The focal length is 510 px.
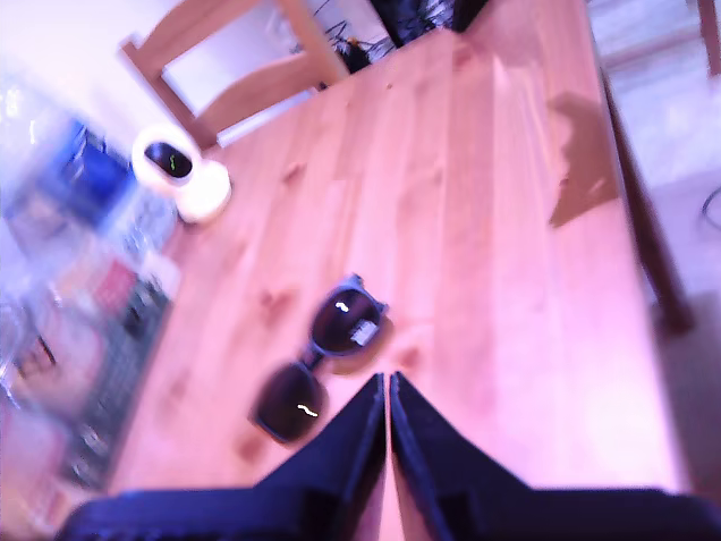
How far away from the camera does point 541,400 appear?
0.290 meters

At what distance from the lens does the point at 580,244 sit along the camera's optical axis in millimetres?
331

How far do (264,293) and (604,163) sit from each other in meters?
0.326

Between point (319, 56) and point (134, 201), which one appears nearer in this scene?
point (134, 201)

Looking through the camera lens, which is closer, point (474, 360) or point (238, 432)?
point (474, 360)

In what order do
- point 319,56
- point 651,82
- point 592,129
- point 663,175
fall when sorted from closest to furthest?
point 592,129 → point 319,56 → point 663,175 → point 651,82

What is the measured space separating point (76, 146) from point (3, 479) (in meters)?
0.396

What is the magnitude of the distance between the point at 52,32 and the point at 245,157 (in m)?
0.386

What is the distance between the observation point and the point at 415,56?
607 millimetres

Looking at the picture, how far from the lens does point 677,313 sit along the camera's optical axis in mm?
914

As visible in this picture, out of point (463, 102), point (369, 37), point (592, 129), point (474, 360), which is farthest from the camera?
point (369, 37)

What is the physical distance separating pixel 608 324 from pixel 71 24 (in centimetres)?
92.7

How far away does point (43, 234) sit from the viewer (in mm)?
656

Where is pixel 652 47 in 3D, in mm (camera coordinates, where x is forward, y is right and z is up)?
(1426, 813, 621)

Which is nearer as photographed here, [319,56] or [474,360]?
[474,360]

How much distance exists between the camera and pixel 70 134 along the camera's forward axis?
25.42 inches

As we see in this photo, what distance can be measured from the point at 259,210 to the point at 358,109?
170mm

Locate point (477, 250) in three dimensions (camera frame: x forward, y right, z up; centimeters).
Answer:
(38.0, 8.7, 1.5)

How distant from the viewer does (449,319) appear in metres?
0.361

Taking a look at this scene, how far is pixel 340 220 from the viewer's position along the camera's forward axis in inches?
20.04

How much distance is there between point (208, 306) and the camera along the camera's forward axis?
0.571 meters

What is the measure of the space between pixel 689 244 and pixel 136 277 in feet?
3.371

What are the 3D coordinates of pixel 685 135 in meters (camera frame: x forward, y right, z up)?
(1.205, 0.765, 0.318)
